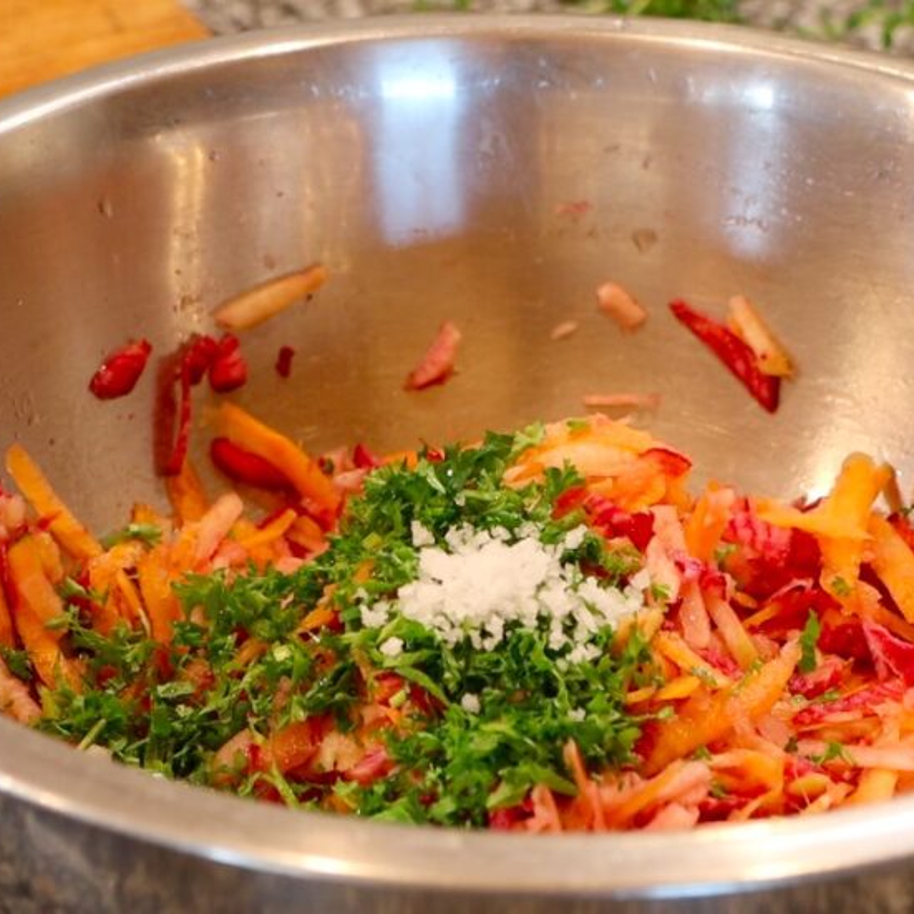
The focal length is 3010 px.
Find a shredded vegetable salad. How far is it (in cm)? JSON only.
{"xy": [534, 626], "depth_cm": 44.8}
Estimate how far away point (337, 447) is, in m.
0.541
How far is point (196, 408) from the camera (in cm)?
52.9
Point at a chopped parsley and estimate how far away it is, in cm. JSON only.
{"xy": [367, 661], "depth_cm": 45.0}
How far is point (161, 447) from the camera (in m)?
0.526
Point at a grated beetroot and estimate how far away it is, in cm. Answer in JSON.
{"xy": [730, 354], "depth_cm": 53.7}
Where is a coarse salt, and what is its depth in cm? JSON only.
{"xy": [506, 591], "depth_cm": 45.2}
